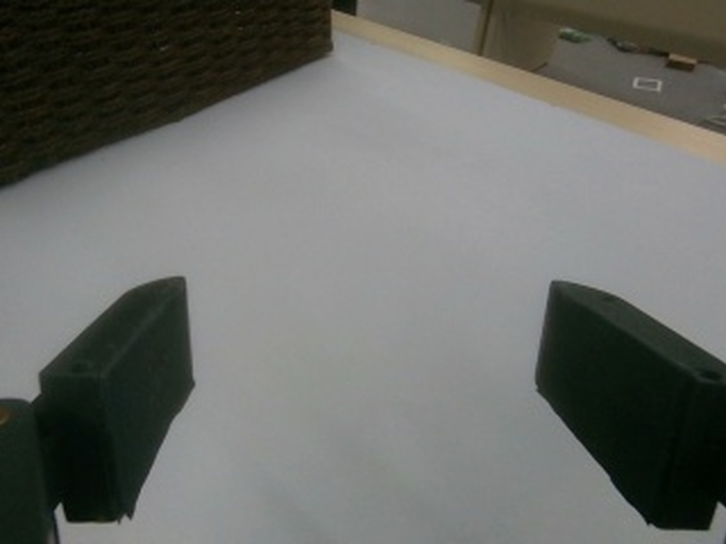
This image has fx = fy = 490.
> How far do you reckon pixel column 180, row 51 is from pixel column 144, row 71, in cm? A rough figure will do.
That's roughly 3 cm.
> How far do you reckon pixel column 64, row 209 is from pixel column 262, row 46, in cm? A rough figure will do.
That's roughly 22 cm.
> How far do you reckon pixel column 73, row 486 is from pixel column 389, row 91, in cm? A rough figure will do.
That's roughly 41 cm.
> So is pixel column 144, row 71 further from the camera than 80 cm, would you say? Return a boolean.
false
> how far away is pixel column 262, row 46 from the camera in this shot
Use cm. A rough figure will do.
It's roughly 41 cm from the lens.
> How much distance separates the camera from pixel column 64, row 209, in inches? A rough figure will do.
That's 12 in.
